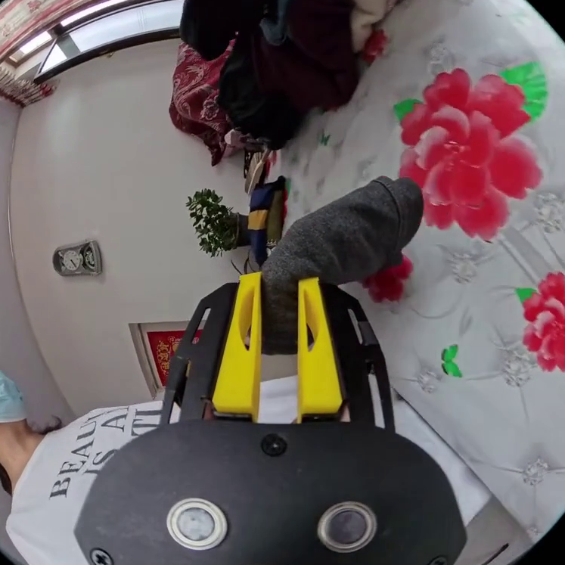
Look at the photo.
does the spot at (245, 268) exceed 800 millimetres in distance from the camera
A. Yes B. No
A.
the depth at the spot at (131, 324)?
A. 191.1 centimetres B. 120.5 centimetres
A.
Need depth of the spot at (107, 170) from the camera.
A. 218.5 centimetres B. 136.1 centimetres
B.
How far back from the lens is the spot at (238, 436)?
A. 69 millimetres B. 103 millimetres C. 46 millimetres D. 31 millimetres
C.
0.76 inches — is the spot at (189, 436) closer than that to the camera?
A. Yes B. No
B.
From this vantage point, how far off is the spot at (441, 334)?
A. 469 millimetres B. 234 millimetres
B.
